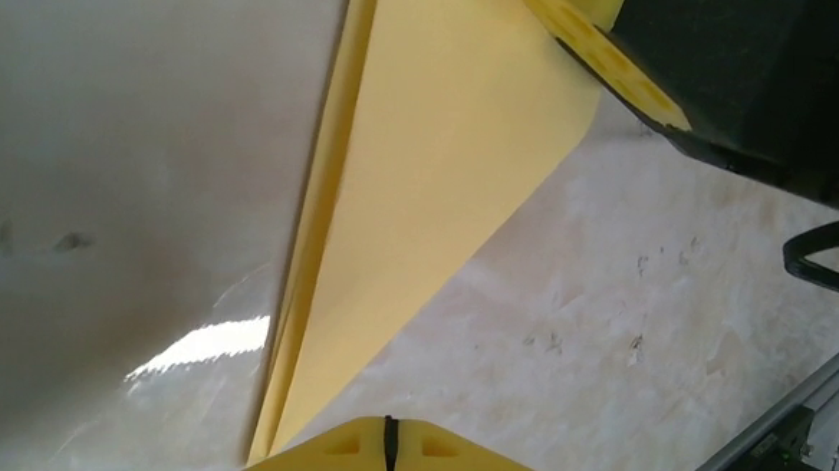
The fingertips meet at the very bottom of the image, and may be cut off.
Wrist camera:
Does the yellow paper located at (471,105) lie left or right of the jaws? Right, no doubt.
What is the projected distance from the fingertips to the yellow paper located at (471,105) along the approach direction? Estimated 7.2 cm.
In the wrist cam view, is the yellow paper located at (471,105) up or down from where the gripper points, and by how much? 4.1 cm up relative to the gripper axis.
